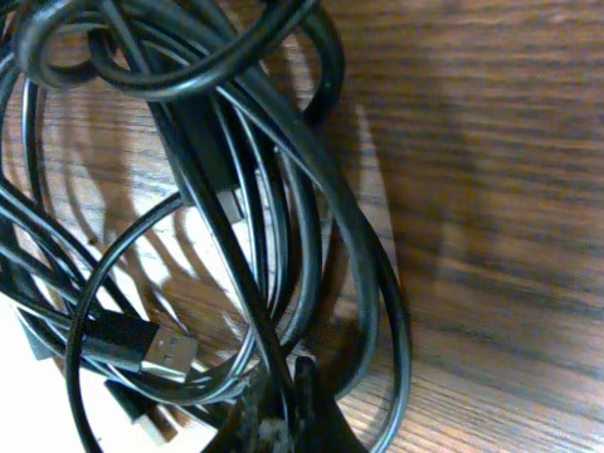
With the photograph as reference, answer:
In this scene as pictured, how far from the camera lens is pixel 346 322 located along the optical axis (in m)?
0.088

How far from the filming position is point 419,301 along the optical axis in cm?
7.8

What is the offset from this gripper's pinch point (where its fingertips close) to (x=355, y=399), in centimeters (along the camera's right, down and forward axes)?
(1.5, 0.6, 0.0)

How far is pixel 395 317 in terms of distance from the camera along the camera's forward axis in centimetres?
7.8

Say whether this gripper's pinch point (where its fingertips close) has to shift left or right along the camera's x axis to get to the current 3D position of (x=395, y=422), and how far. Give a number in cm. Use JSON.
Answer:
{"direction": "right", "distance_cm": 2.3}

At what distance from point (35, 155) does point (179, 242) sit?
2.54 inches

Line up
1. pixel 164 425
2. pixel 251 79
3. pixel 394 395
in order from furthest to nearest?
pixel 164 425, pixel 394 395, pixel 251 79

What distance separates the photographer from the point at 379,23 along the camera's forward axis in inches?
2.55

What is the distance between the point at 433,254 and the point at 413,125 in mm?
23

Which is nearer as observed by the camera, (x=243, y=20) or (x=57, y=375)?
(x=243, y=20)

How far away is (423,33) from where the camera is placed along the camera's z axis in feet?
0.204

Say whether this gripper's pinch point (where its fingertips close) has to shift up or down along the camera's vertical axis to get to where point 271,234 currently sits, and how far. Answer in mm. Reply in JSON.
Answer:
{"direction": "up", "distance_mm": 33}

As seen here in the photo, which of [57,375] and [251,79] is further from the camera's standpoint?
[57,375]

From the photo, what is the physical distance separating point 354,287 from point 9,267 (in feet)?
0.355

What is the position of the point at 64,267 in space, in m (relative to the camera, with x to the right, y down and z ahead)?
(-0.071, 0.012, 0.120)

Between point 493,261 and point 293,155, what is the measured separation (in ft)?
0.124

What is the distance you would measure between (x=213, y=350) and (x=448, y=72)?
0.093 meters

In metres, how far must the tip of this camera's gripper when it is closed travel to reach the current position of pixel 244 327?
0.019

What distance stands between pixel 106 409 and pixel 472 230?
16.5 centimetres

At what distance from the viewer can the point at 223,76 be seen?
6.1cm

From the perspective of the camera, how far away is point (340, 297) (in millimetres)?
87

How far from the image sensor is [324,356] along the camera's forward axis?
9.5 centimetres

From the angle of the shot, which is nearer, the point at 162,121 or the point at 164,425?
the point at 162,121

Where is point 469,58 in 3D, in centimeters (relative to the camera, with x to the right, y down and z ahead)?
(2.5, -2.5, 6.0)

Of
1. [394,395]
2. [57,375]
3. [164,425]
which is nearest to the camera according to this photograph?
[394,395]

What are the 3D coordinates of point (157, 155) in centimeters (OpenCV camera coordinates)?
(-3.6, -1.8, 10.1)

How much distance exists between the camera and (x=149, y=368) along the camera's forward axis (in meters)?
0.109
